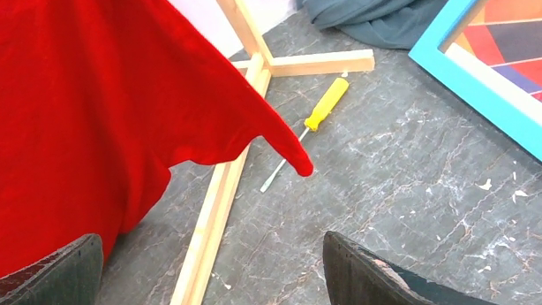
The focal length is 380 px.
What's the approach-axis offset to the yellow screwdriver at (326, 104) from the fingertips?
Something like 11 in.

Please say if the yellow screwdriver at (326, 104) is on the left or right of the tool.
For the yellow screwdriver at (326, 104), it's right.

